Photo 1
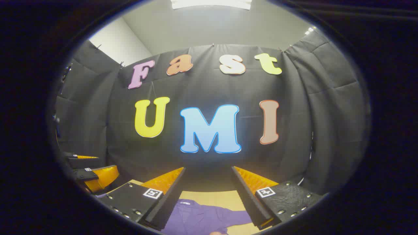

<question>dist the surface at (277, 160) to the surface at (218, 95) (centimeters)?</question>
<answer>66.0cm</answer>
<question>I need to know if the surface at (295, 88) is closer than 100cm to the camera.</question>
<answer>yes</answer>
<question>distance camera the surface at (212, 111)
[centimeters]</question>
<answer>63.1cm</answer>
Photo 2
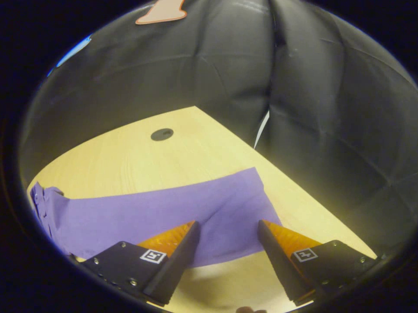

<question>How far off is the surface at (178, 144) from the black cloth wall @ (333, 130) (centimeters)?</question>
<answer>44.0cm</answer>
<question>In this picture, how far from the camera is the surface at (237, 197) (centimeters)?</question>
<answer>16.4cm</answer>
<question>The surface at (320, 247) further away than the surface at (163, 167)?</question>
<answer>no</answer>
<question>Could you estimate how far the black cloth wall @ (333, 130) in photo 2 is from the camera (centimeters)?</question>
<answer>29.4cm</answer>
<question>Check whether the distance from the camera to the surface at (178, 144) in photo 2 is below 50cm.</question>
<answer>yes</answer>
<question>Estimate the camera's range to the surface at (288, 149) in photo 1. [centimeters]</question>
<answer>57.9cm</answer>
